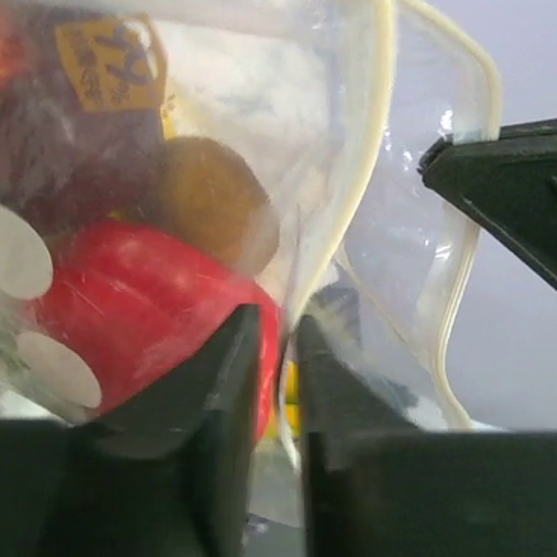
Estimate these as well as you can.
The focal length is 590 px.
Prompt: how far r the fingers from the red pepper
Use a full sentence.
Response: The Euclidean distance from the gripper fingertips to the red pepper is 37 mm.

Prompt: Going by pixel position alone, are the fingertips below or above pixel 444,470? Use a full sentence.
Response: In the 2D image, the fingertips are above pixel 444,470.

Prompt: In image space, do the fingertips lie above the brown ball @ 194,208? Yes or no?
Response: No.

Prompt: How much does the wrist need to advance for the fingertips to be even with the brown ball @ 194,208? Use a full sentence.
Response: The forward distance from the fingertips along the tool axis to the brown ball @ 194,208 is 30 mm.

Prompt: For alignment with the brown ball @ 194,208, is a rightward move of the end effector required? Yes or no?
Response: No.

